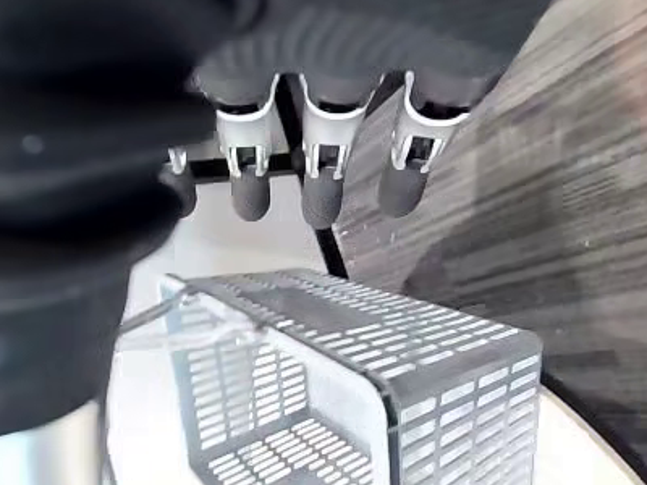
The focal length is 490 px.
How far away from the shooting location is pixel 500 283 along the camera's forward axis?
758 millimetres

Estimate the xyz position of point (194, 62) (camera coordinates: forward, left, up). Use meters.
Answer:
(0.067, 0.017, 0.024)

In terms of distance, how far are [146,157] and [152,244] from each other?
0.013 metres

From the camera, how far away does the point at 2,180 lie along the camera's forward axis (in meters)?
0.050

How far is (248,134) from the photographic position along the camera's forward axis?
0.498ft

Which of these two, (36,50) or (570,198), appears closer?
(36,50)

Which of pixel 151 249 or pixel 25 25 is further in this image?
pixel 151 249

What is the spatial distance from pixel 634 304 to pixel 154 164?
68.2cm

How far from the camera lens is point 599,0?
621 millimetres

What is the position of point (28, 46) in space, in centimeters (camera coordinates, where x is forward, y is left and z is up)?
(4.8, 3.0, 2.0)

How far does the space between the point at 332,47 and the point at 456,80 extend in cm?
4.1

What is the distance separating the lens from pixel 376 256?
960mm

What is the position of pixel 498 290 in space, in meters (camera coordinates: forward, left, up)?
(0.758, -0.249, -0.072)

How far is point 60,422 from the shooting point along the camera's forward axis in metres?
0.074

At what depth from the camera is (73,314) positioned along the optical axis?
0.064 metres

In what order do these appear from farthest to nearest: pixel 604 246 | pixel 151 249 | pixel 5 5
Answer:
pixel 604 246, pixel 151 249, pixel 5 5

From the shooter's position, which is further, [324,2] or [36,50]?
[324,2]

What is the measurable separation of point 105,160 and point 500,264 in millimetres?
750

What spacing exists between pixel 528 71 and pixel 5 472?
0.737 m

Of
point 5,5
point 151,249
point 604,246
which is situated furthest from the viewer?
point 604,246

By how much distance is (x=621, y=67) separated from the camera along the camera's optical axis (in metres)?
0.610

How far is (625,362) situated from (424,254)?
316 mm

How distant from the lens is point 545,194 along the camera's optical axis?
27.28 inches
